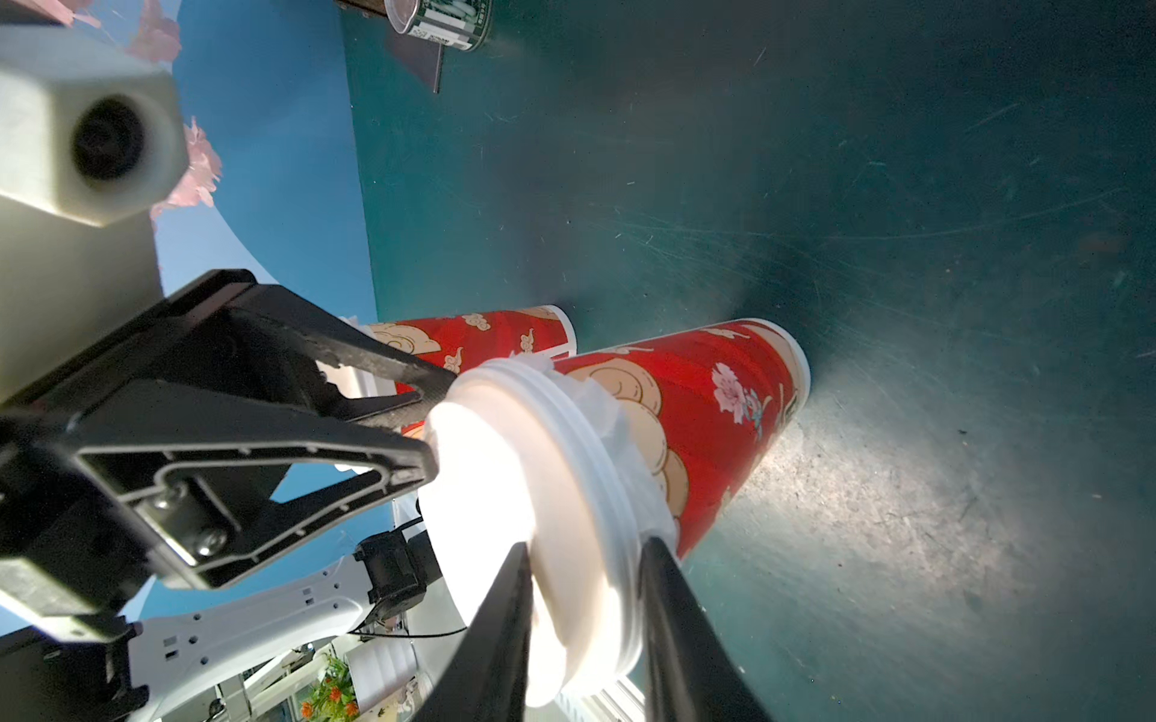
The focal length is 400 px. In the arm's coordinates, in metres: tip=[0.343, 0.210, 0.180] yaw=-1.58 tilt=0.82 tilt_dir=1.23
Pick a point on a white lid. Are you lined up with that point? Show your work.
White lid: at (543, 477)
Going straight down, the gripper lands at: (580, 571)
Error right in the image ≈ -0.008 m
Error up in the image ≈ 0.021 m
Image right, in the arm's axes = (cos(yaw), sin(yaw)) = (cos(-1.58), sin(-1.58)) = (-0.009, -1.000)
Image up, in the arm's axes = (-sin(yaw), cos(yaw)) = (1.000, -0.009)
Move = error right × image right + error up × image up = -0.008 × (-0.009, -1.000) + 0.021 × (1.000, -0.009) = (0.021, 0.008) m
Goal = tip + move = (0.343, 0.210) + (0.021, 0.008) = (0.364, 0.218) m
Distance to move = √(0.021² + 0.008²) = 0.022 m
Lined up (within 0.02 m)? 0.022 ≥ 0.02, so no
